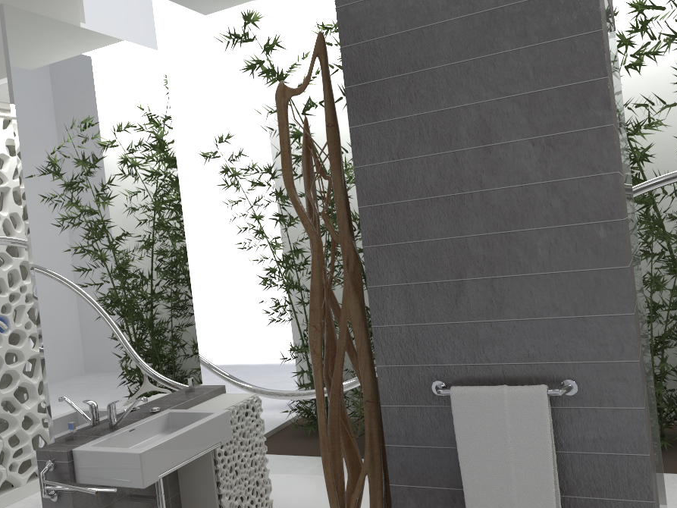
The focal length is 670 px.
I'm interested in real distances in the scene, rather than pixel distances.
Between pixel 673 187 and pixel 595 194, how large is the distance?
4130 mm

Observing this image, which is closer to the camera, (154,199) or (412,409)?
(412,409)

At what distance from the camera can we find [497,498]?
6.63ft

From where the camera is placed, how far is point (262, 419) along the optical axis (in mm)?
3831

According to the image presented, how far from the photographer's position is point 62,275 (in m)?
3.12

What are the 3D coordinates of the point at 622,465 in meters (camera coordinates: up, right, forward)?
(-0.60, 0.81, 1.95)

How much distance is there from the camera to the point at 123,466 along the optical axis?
280 centimetres

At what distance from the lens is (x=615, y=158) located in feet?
6.23

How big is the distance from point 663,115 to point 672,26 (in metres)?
0.71

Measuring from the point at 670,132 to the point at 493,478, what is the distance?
14.6ft

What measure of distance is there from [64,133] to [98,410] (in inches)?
53.3

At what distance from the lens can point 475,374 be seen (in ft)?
6.93

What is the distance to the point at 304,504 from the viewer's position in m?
4.24

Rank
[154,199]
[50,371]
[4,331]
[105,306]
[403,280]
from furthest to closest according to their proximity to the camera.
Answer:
[4,331]
[154,199]
[105,306]
[50,371]
[403,280]

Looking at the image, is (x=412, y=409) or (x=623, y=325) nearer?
(x=623, y=325)

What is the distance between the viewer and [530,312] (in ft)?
6.65

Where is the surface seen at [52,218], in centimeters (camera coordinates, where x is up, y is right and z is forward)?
(16, -133, 310)

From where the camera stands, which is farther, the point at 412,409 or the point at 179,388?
the point at 179,388

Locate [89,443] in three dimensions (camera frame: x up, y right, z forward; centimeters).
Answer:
(-85, -111, 298)

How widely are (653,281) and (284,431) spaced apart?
3671 mm

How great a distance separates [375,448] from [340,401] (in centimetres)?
21

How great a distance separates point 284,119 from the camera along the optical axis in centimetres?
239

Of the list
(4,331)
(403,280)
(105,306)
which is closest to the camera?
(403,280)
